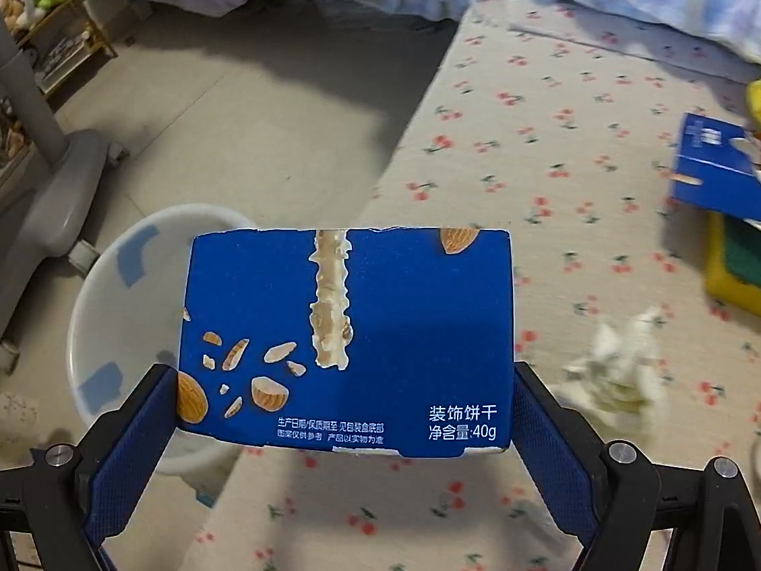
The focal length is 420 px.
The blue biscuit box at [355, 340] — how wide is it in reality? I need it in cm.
5.6 centimetres.
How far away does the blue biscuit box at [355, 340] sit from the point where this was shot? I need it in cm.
10.2 centimetres.
